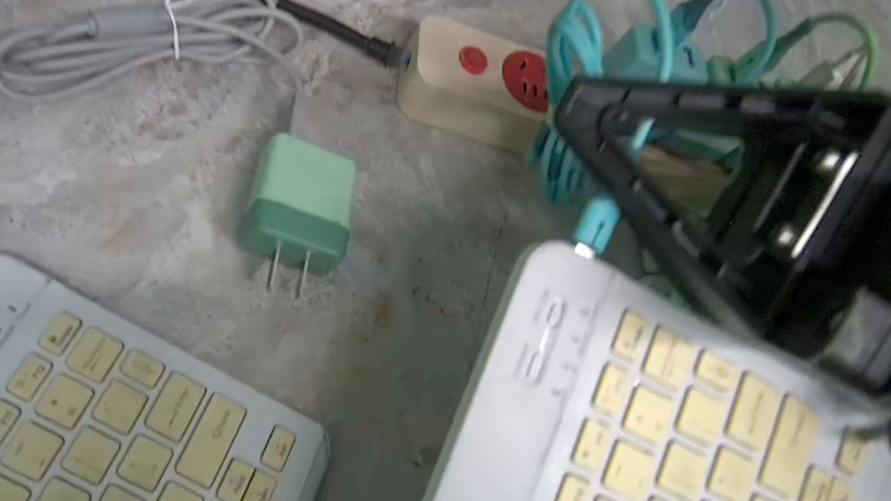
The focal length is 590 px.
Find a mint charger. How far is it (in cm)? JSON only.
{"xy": [301, 203], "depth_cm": 24.2}
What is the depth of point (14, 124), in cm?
24.8
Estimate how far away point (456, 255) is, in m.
0.29
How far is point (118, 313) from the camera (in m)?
0.23
